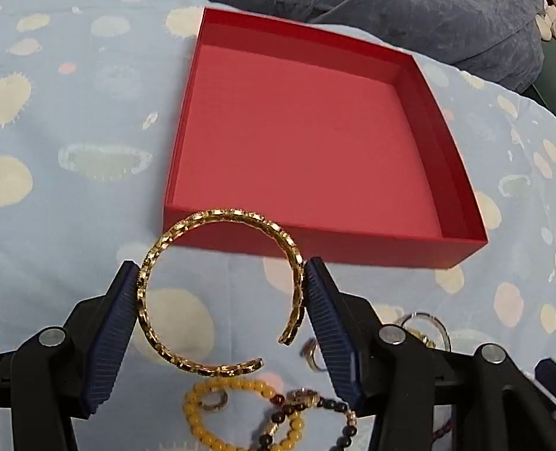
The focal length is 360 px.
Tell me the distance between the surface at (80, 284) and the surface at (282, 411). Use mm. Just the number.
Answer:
145
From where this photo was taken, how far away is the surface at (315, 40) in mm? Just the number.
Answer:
349
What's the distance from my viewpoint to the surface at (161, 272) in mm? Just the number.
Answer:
224
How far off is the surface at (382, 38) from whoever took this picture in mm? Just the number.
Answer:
846
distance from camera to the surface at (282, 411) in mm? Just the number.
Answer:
194
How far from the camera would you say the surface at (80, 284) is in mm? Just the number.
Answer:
202
